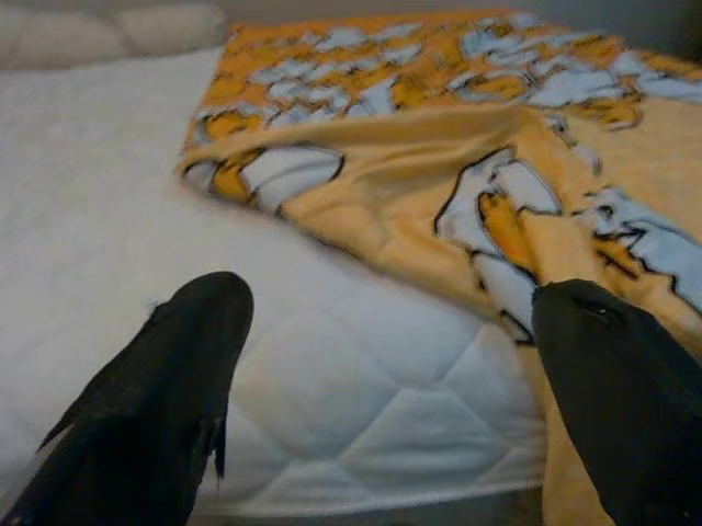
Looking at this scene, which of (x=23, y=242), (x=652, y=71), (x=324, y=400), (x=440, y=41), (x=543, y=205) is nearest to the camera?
(x=324, y=400)

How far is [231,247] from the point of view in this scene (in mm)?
467

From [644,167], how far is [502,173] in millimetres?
173

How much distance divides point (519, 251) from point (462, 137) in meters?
0.197

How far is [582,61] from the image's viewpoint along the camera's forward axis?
0.840 meters

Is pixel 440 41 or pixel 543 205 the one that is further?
pixel 440 41

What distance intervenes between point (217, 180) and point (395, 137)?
210 millimetres

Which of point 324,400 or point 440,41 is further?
point 440,41

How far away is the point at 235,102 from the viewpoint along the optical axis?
79.8 cm

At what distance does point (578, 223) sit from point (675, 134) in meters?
0.296

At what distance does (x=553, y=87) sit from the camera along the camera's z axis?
747 millimetres

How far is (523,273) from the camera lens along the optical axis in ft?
1.199

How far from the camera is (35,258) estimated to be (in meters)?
0.480

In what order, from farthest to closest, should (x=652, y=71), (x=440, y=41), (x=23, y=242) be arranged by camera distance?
(x=440, y=41), (x=652, y=71), (x=23, y=242)

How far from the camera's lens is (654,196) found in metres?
0.467

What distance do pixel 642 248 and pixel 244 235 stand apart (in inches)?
14.49

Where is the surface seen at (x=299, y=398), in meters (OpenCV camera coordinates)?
(-0.044, 0.106, 0.360)

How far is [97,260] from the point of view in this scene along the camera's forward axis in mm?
469

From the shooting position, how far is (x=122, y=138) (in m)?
0.733

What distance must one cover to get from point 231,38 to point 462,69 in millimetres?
655

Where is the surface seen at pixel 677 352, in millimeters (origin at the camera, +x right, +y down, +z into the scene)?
(49, 13, 68)

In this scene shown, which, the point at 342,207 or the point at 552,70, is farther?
the point at 552,70

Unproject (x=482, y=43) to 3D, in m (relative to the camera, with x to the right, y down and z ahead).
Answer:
(0.287, -0.504, 1.006)
